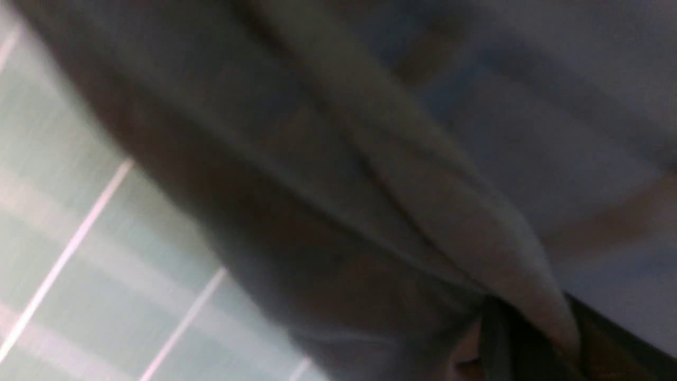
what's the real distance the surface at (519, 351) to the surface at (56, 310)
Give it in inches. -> Estimated: 6.3 inches.
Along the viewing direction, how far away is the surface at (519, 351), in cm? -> About 8.9 centimeters.
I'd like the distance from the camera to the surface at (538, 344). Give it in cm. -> Around 9.1 centimeters.
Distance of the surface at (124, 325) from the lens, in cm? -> About 18.1 centimeters.
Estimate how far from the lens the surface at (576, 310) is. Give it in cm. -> About 10.5 centimeters.
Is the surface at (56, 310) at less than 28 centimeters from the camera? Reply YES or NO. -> YES
